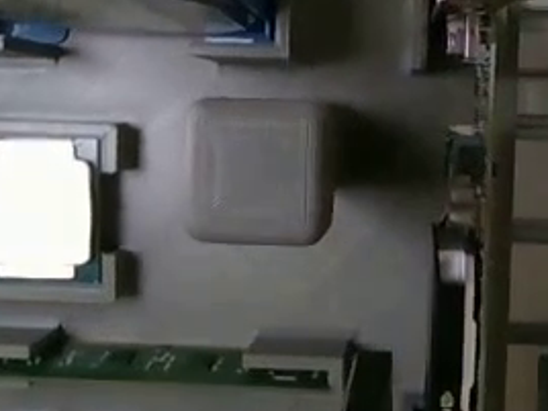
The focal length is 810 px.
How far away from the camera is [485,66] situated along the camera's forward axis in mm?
215

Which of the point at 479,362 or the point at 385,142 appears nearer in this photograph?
the point at 479,362

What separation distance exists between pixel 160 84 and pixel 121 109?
0.018 metres

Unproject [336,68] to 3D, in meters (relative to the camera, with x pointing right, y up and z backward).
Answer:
(0.023, 0.050, -0.295)

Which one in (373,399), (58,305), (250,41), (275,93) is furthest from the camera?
(58,305)

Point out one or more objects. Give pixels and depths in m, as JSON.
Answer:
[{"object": "gpu", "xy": [448, 352], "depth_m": 0.225}, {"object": "tray", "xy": [385, 46], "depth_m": 0.291}]

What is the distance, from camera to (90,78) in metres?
0.312

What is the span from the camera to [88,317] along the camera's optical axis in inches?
12.71

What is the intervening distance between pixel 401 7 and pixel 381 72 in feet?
0.082

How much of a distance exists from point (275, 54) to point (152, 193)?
0.272 ft

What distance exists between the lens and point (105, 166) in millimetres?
306

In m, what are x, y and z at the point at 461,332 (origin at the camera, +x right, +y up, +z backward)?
(0.052, -0.036, -0.223)

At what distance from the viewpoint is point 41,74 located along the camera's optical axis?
0.315 metres

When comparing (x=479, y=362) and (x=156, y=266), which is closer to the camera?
(x=479, y=362)

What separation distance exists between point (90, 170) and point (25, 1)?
7.7cm

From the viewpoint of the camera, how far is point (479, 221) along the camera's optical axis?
21.9cm

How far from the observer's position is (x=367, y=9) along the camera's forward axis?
29.0 cm

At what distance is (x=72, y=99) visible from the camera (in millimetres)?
315
